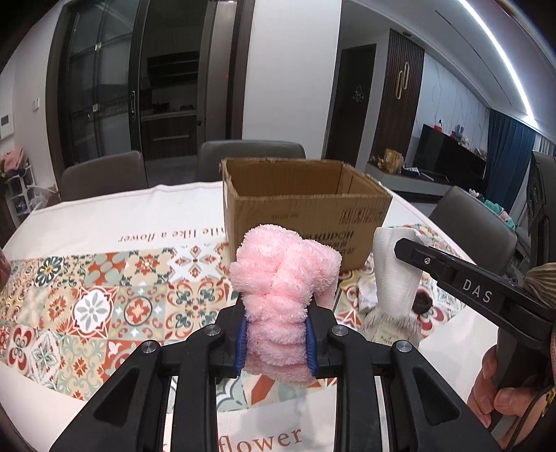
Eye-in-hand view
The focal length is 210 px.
Camera-to-spot at 150,74 range? Reply in plain English.
Answer:
Measured from the camera, the spot at 150,74 is 218.0 cm away.
Camera-to-spot at 200,63 range? Reply in plain English.
Answer:
Measured from the camera, the spot at 200,63 is 107.7 cm away.
Camera-to-spot at 229,95 range? Reply in plain English.
Answer:
Measured from the camera, the spot at 229,95 is 115.2 cm away.
Camera-to-spot at 324,356 range? Reply in plain English.
Answer:
Measured from the camera, the spot at 324,356 is 6.8 cm away.
Camera-to-spot at 391,111 range? Reply in plain English.
Answer:
Measured from the camera, the spot at 391,111 is 205.3 cm away.
Camera-to-spot at 430,229 range? Reply in plain English.
Answer:
Measured from the camera, the spot at 430,229 is 52.9 cm away.
What distance is there between the spot at 324,356 and the spot at 229,95? Reply in plain English.
Answer:
The spot at 324,356 and the spot at 229,95 sit about 148.7 cm from each other.
